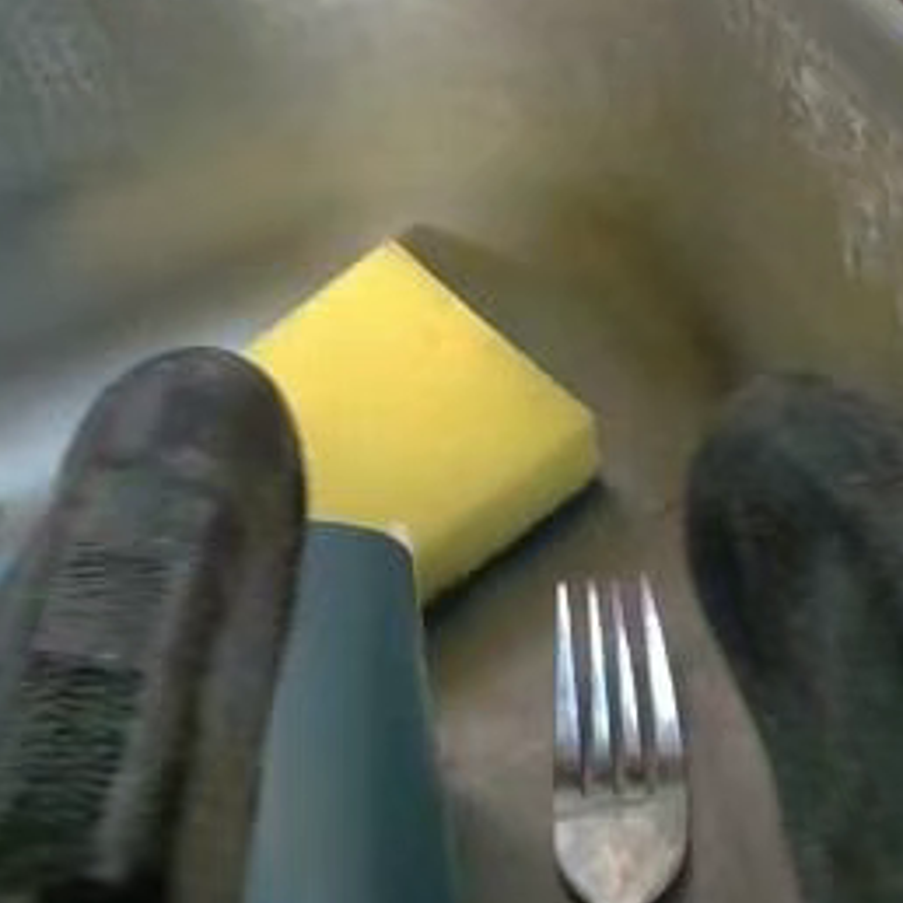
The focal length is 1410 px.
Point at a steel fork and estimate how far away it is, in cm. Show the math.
Pixel: (614, 792)
Edge pixels: (558, 866), (684, 866)
Size in the image = 684 - 558 = 126 px
Physical size: about 2.1 cm
Distance from the camera = focal length * physical size / size in the image = 1410 * 2.1 / 126 = 23.5 cm
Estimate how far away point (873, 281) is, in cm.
17.3
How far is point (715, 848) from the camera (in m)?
0.228
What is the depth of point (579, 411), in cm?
27.4
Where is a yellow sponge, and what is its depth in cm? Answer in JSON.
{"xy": [421, 407], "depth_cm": 27.9}
